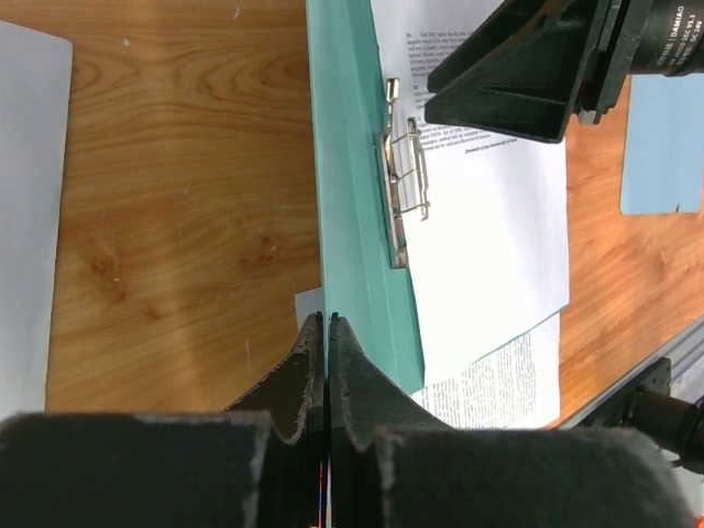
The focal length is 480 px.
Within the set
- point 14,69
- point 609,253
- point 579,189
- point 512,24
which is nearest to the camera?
point 14,69

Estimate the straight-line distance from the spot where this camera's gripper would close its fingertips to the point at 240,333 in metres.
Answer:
0.15

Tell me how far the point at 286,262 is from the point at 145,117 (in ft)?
0.38

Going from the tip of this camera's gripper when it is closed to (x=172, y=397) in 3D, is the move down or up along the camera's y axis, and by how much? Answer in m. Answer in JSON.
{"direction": "down", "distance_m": 0.058}

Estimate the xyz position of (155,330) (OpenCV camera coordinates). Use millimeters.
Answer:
(-108, 37, 256)

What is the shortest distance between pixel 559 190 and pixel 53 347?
43.2cm

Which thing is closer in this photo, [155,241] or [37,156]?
[37,156]

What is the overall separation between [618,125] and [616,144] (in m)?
0.02

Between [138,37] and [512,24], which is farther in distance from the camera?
[512,24]

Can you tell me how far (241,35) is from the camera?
264 millimetres

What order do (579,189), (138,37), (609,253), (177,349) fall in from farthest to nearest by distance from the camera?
(609,253)
(579,189)
(177,349)
(138,37)

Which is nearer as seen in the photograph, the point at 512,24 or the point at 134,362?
the point at 134,362

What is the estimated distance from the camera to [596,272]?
524 mm

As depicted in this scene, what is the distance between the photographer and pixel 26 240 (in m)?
0.22

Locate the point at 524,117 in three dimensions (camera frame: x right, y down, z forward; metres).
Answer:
(0.100, -0.086, 0.282)

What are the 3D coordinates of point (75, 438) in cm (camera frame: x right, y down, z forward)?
(-1.9, 1.2, 3.2)

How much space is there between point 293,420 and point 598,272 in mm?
533

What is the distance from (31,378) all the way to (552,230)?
432 mm

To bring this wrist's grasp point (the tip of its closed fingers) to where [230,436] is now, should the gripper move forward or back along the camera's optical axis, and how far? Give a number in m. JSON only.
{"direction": "back", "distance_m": 0.117}

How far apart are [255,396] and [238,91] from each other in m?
0.23

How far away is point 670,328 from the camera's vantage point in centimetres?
65.9

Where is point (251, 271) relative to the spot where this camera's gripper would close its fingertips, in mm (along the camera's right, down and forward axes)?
(-53, -15, 137)

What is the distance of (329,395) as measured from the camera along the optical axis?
0.09 m

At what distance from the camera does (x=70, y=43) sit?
21.7 centimetres

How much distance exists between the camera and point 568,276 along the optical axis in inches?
19.31

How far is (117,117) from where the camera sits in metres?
0.23

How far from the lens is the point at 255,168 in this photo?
279 millimetres
